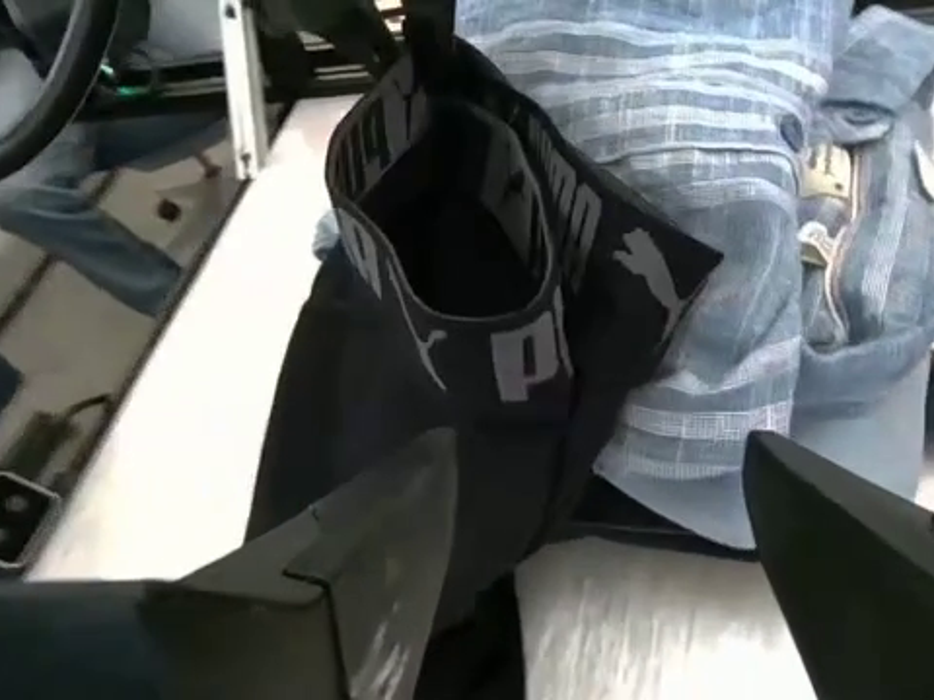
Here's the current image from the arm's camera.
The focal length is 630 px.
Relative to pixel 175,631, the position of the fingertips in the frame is higher.
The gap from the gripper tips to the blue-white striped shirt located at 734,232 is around 0.107 m.
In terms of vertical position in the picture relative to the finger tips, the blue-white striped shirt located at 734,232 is further up.
